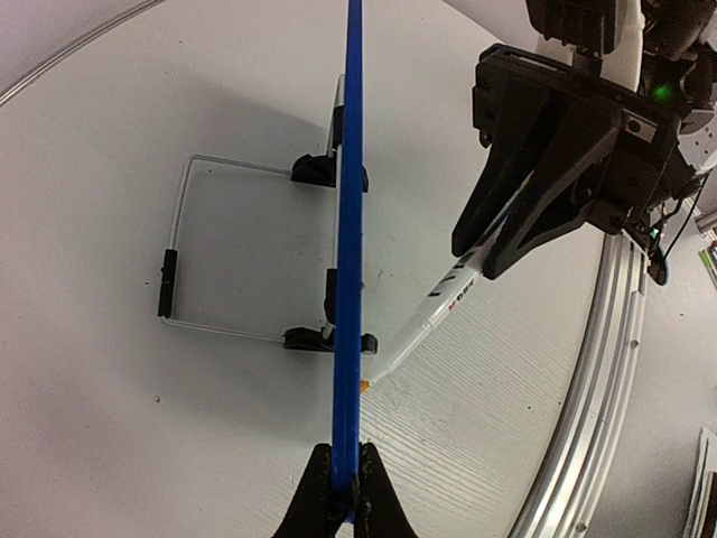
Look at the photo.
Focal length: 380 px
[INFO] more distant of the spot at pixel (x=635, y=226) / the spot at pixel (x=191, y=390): spot at pixel (x=635, y=226)
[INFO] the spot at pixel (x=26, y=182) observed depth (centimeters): 27.4
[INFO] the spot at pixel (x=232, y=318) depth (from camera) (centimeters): 29.2
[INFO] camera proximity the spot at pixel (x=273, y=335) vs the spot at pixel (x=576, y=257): spot at pixel (x=273, y=335)
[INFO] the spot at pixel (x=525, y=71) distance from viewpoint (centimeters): 14.4
